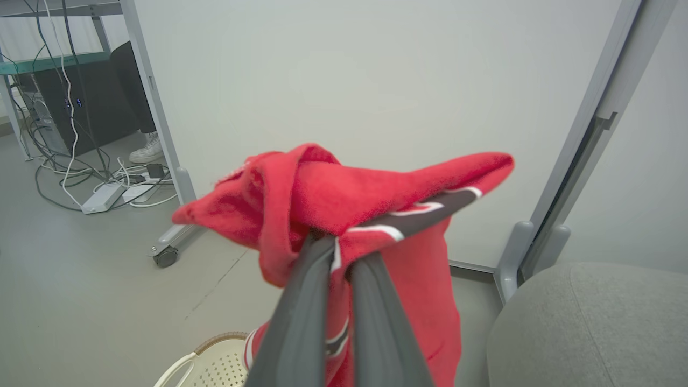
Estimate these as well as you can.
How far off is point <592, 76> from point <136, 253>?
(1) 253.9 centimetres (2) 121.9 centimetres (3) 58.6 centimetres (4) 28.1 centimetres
(2)
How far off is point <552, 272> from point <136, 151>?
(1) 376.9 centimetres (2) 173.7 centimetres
(2)
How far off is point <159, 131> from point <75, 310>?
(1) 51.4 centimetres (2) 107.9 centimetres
(1)
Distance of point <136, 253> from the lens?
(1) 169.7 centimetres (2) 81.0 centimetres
(2)
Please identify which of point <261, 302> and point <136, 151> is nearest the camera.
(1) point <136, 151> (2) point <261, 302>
(2)
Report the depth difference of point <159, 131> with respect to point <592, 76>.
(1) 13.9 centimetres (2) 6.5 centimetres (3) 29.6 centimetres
(3)
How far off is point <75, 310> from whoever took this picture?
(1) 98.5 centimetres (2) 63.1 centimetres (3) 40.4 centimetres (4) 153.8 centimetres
(2)
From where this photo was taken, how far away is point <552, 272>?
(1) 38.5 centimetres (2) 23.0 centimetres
(1)
